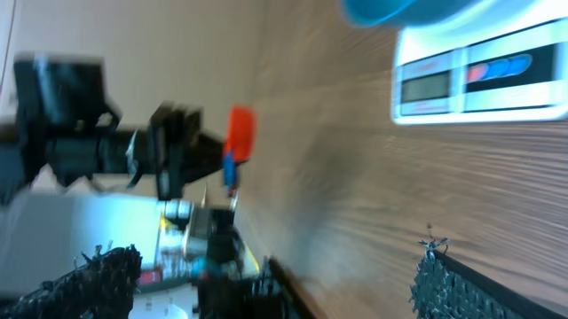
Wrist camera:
Does the white scale at [482, 62] lie on the left-hand or right-hand side of the gripper?
Options: right | left
right
depth from camera for the white scale at [482, 62]
Options: 36.3 cm | 58.7 cm | 22.5 cm
22.5 cm
how much up/down does the arm need to go, in the gripper frame, to face the white scale at [482, 62] straight on
Options: 4.6 cm down | 4.6 cm up
4.6 cm up
